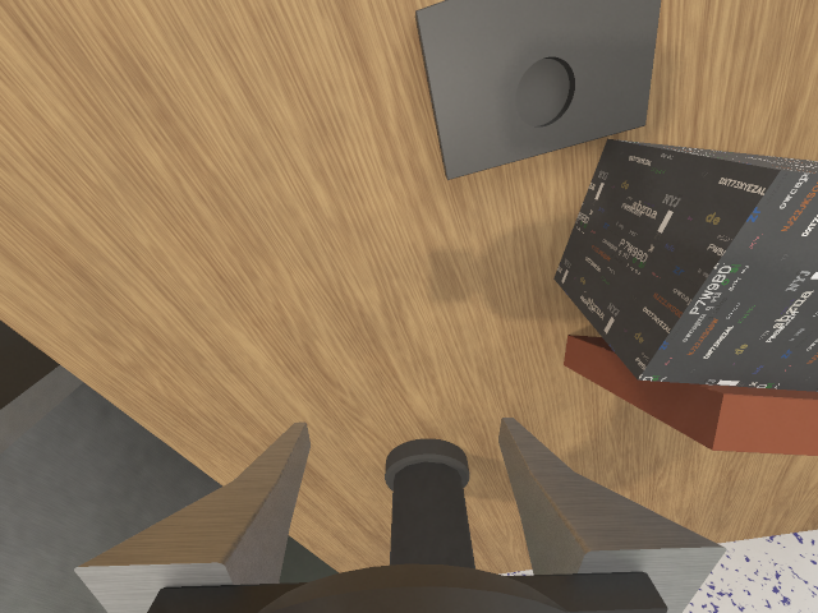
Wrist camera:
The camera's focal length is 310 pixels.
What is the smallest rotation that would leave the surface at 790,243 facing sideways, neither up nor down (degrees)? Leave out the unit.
90
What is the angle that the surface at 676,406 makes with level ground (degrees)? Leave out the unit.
90
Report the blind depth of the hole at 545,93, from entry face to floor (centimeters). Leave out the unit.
0.7
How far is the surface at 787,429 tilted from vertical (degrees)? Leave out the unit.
64
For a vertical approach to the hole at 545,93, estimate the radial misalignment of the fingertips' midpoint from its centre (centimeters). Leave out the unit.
11.6
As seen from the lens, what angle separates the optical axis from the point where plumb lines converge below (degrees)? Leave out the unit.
33
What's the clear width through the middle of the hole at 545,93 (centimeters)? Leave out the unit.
2.8
